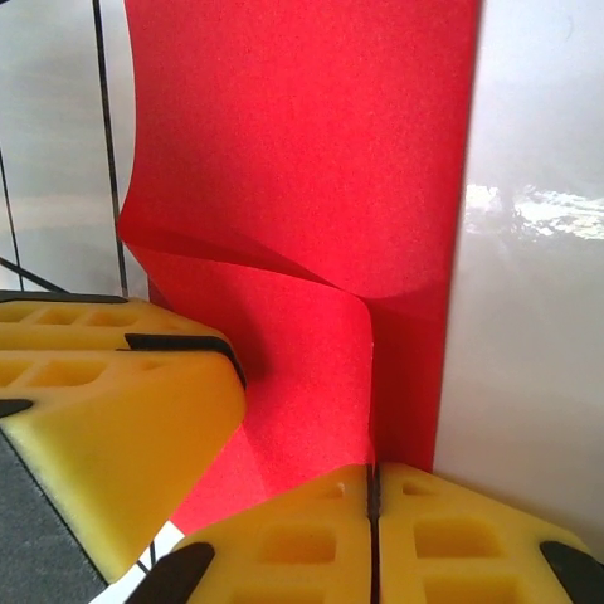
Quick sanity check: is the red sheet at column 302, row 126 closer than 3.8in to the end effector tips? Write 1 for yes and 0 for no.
1

